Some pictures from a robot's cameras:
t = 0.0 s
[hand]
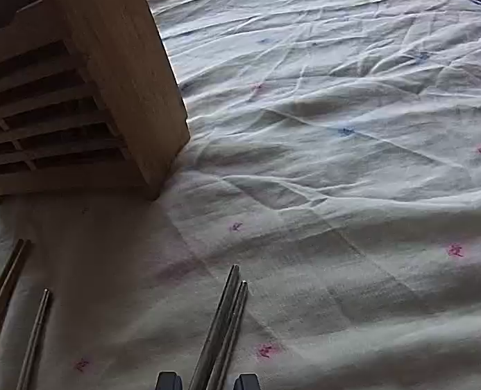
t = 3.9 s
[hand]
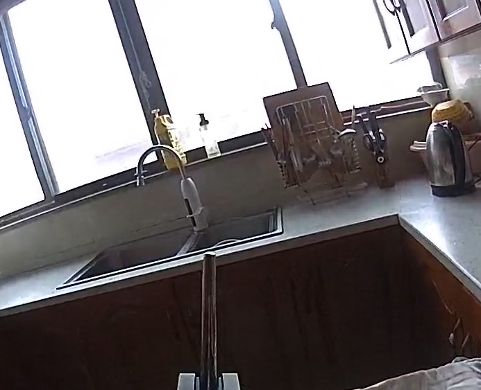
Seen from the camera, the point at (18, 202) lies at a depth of 207.2 centimetres.
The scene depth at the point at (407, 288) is 120.2 centimetres.
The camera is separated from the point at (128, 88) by 195.6 centimetres.
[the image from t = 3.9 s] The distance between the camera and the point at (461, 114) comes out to 143.0 centimetres.
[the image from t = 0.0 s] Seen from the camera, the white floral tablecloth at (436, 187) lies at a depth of 17.6 centimetres.
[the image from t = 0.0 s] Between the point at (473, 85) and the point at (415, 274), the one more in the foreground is the point at (415, 274).
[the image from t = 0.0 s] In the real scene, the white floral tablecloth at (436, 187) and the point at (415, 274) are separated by 4.8 centimetres, point to point.
